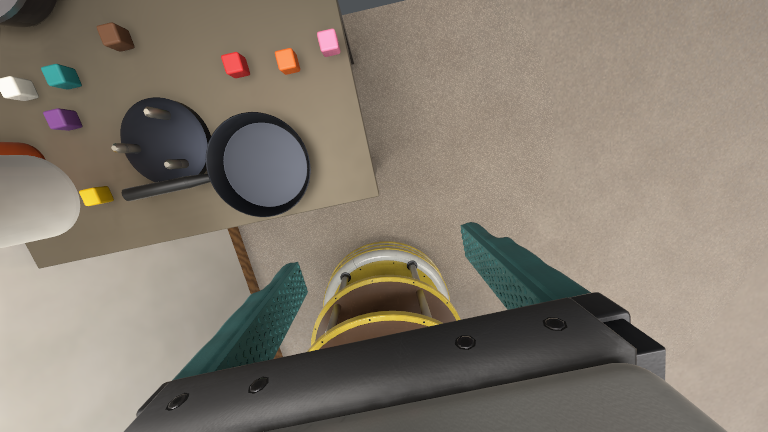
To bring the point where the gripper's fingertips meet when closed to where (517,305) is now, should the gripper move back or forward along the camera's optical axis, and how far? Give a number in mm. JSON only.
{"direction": "back", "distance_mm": 75}

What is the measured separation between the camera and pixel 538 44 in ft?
3.893

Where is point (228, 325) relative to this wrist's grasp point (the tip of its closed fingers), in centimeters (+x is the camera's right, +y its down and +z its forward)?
(-6.7, 1.9, -6.5)

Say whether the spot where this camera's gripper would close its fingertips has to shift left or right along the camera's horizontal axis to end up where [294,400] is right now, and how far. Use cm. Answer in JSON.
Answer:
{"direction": "left", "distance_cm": 1.8}

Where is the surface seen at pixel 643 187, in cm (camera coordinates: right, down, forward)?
(128.5, -14.1, 133.6)

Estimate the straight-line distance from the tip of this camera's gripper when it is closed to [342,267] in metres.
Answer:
1.066

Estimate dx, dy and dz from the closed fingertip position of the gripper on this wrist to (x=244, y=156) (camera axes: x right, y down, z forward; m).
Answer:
(-0.254, -0.138, 0.310)

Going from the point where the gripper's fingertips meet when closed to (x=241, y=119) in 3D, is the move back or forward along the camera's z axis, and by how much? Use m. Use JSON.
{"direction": "forward", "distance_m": 0.278}

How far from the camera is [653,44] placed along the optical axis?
119.4 centimetres

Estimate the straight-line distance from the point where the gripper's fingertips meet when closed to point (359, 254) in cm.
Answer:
104.4

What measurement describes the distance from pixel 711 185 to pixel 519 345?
6.740ft

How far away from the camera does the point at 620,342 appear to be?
0.175 ft

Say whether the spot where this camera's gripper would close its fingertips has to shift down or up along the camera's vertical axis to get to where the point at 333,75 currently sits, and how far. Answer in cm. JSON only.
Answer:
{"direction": "up", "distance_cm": 27.4}

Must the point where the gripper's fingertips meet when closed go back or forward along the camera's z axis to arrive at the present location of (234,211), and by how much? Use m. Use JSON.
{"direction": "forward", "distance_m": 0.337}

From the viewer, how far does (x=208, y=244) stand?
1.112 meters

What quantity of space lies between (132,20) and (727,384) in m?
3.033

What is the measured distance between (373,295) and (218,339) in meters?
0.881

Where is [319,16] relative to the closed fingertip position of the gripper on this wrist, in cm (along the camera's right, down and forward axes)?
(-10.6, -36.2, 26.6)

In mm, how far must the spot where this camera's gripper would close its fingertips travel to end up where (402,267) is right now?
1035

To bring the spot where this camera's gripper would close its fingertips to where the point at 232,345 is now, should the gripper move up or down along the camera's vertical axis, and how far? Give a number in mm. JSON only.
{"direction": "down", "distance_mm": 20}
